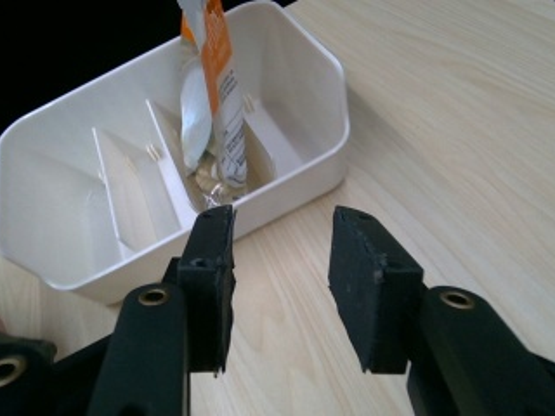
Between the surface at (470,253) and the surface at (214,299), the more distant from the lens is the surface at (470,253).
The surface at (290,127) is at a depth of 335 mm.
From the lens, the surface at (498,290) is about 227 mm away.
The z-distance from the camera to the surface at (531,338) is 210 mm.
